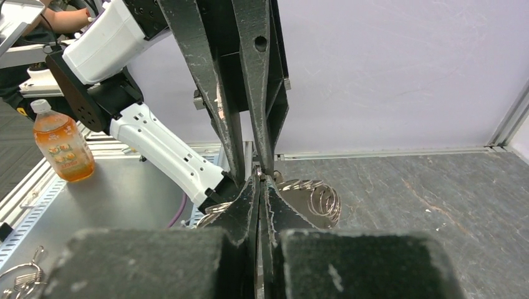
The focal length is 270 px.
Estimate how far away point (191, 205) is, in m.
0.605
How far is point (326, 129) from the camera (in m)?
0.762
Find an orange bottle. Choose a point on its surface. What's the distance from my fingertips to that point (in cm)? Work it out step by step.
Where the fingertips would meet: pixel (260, 180), depth ~ 15.0 cm
Orange bottle: pixel (61, 142), depth ~ 60.2 cm
Forward = object depth - fingertip depth = 60.2 - 15.0 = 45.2 cm
Right of the fingertips ~ -45.2 cm
Down from the fingertips ~ -3.3 cm
Distance = sqrt(forward**2 + right**2 + down**2) = sqrt(45.2**2 + (-45.2)**2 + (-3.3)**2) = 64.0 cm
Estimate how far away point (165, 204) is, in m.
0.608
